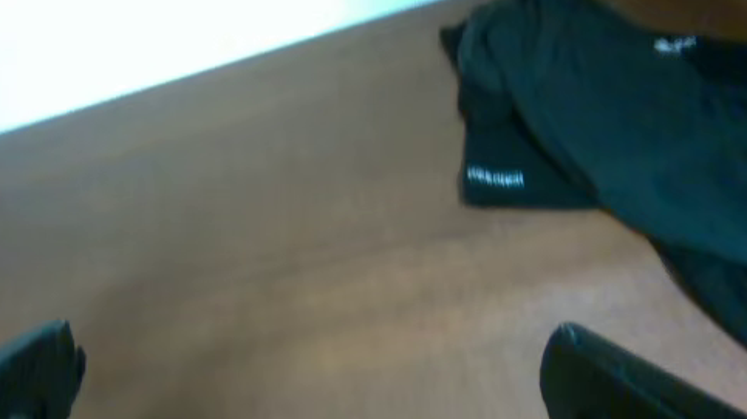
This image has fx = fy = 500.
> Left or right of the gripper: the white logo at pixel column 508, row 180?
right
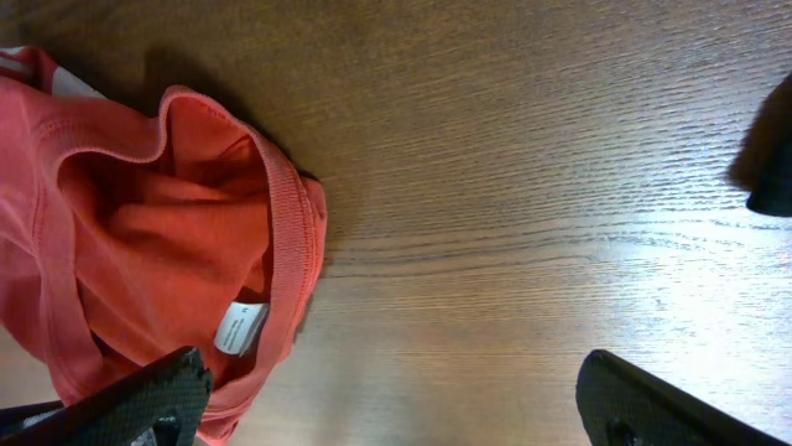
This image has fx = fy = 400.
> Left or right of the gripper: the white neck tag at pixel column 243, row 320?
left
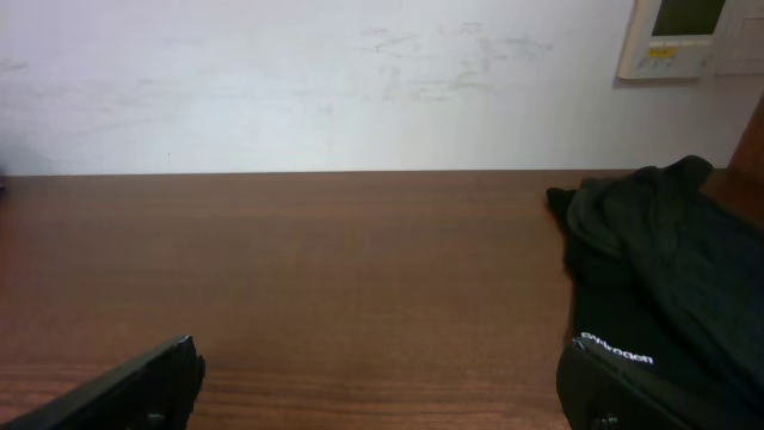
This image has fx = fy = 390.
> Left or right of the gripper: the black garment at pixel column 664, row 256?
right
